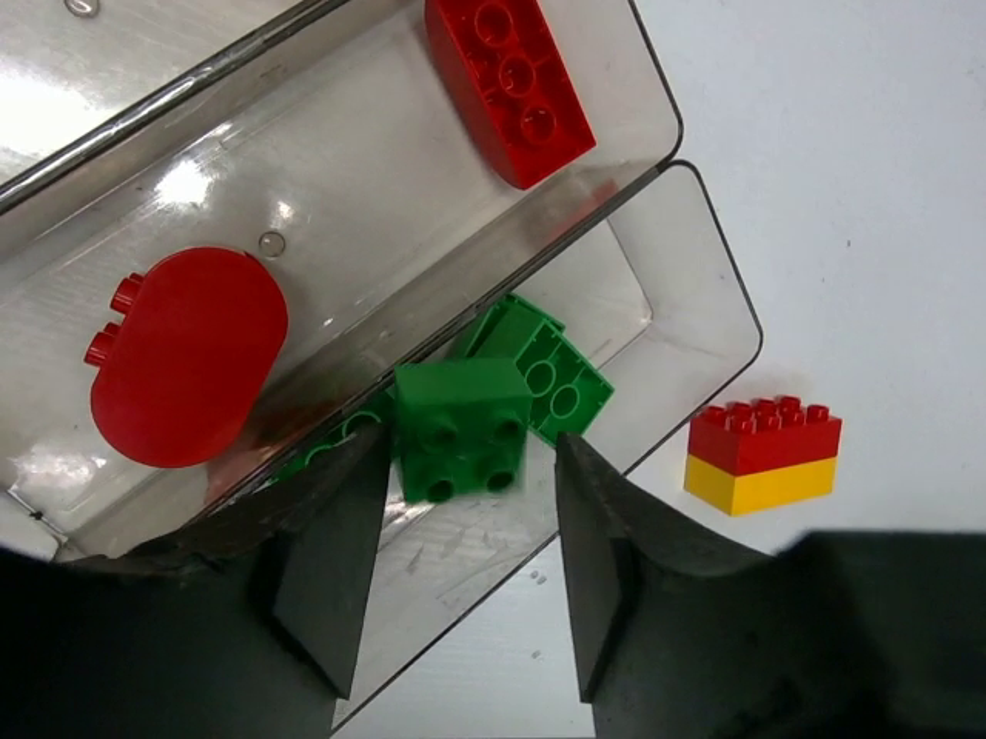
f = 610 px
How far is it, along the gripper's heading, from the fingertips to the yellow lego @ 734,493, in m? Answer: approximately 0.046 meters
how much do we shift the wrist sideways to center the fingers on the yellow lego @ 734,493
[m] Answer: right 0.111 meters
